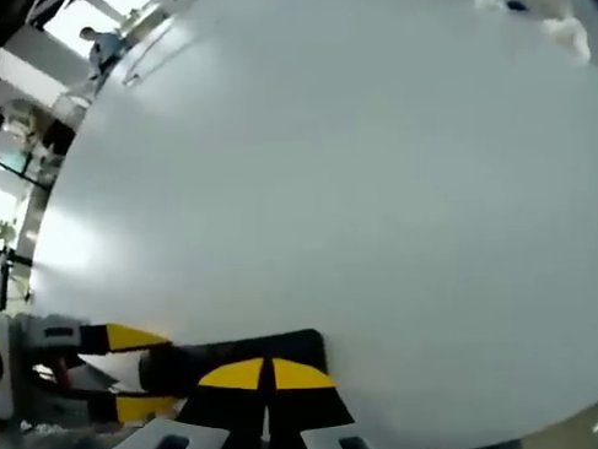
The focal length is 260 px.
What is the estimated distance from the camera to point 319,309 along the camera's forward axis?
136 millimetres

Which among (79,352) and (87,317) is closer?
(79,352)

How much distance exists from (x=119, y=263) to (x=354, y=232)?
0.24m

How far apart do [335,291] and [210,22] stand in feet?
1.86

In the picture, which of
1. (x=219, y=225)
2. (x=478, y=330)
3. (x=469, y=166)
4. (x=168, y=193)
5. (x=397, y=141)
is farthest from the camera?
(x=168, y=193)

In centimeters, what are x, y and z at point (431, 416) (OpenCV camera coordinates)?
(7.0, 9.3, 9.0)

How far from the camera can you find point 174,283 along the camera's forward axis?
18.6 cm

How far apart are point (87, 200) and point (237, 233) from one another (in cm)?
36.8

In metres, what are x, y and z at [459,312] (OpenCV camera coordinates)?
(0.082, 0.042, 0.106)

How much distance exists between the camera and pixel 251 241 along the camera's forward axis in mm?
170

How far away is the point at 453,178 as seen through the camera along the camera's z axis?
0.426 feet

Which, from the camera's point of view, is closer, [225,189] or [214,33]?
[225,189]

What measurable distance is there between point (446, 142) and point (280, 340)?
0.492 feet

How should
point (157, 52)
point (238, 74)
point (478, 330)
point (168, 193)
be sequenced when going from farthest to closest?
point (157, 52) → point (238, 74) → point (168, 193) → point (478, 330)

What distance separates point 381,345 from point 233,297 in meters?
0.10

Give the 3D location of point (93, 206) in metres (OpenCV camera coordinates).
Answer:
(-0.323, -0.033, 0.319)

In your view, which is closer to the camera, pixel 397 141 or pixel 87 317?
pixel 397 141

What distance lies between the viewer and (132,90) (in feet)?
1.49

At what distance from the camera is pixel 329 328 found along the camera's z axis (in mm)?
130

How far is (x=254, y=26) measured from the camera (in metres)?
0.30

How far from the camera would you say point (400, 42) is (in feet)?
0.59

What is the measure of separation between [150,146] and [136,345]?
25.6 cm

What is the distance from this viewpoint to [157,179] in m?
0.25
